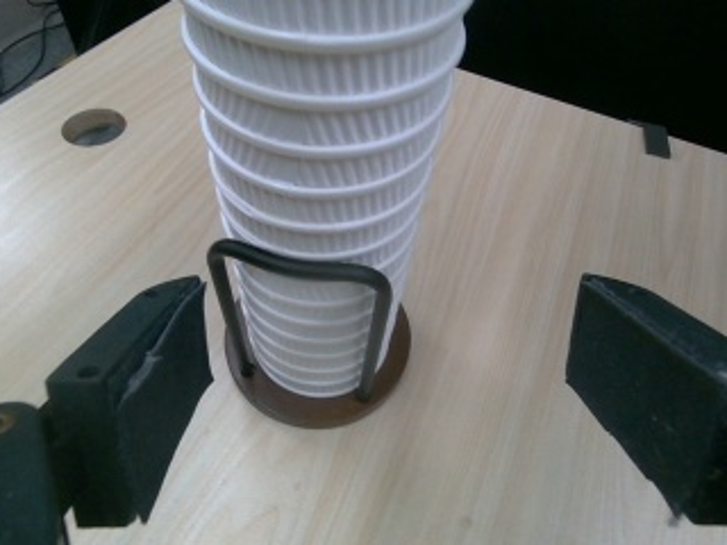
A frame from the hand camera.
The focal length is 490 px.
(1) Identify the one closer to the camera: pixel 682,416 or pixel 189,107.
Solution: pixel 682,416
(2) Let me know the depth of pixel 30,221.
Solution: approximately 32.2cm
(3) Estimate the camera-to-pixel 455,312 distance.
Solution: approximately 31.7cm
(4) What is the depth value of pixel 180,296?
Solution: approximately 8.8cm
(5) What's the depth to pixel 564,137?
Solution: approximately 44.5cm
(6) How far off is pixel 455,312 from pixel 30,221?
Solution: approximately 29.2cm
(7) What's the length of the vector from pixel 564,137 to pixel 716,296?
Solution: approximately 17.8cm
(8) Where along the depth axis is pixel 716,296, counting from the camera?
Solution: approximately 35.3cm
